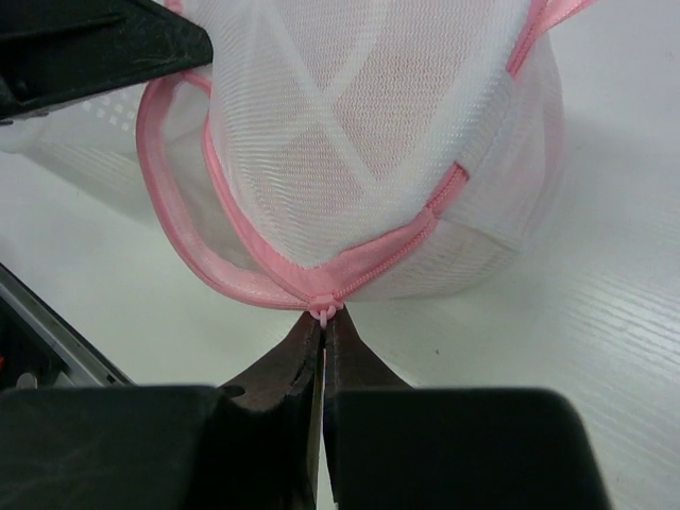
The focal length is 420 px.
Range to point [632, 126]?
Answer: 228 millimeters or so.
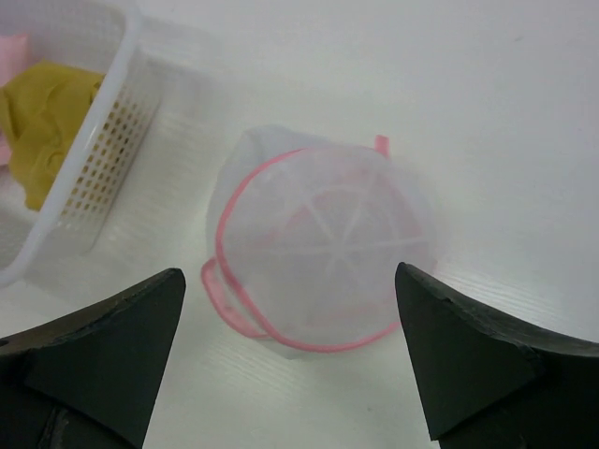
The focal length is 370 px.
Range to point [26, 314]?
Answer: 385 millimeters or so.
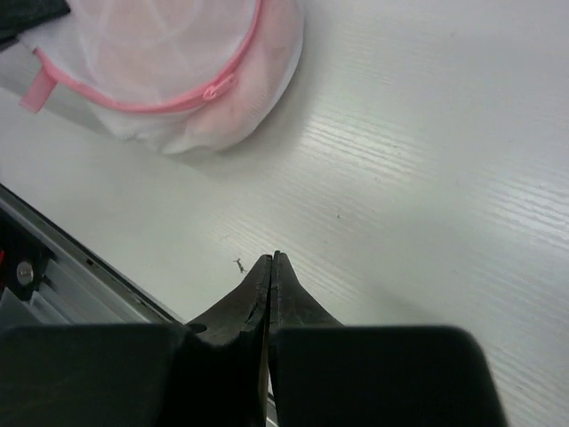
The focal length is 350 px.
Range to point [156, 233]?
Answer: 330 millimeters or so.
